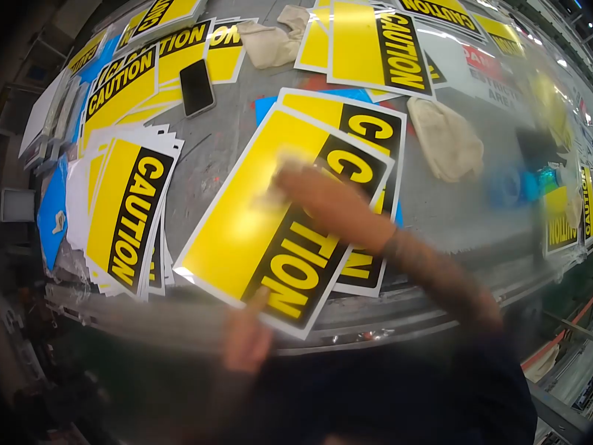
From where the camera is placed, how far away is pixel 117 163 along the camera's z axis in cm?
41.4

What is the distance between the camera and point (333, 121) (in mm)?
379

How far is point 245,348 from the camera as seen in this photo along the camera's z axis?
292mm

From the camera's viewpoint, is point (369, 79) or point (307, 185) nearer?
point (307, 185)

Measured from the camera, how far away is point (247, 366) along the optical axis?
0.941 ft

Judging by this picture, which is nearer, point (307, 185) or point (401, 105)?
point (307, 185)

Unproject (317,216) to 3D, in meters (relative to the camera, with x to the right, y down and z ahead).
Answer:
(0.031, -0.008, 0.339)

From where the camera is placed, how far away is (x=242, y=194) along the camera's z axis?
37.1 centimetres

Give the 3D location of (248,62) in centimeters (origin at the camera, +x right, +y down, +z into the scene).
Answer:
(-11.3, -36.0, 41.4)

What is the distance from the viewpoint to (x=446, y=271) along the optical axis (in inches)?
11.18

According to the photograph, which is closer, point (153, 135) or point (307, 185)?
point (307, 185)

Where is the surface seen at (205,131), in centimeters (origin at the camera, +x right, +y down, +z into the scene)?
(-19.1, -18.9, 42.1)

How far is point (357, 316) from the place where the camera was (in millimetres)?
383

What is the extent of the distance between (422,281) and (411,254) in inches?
1.87

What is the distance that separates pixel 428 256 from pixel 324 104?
318mm

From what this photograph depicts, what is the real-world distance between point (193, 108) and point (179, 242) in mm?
284

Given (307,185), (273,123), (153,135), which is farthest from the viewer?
(153,135)

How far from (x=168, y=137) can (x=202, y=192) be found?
162 mm

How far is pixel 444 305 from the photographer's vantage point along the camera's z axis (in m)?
0.293

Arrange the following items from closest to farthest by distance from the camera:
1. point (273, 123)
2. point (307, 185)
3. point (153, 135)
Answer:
1. point (307, 185)
2. point (273, 123)
3. point (153, 135)

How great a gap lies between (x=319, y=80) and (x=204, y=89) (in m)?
0.248

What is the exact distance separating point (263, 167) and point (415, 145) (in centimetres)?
29.4

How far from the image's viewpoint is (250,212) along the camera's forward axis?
368 millimetres
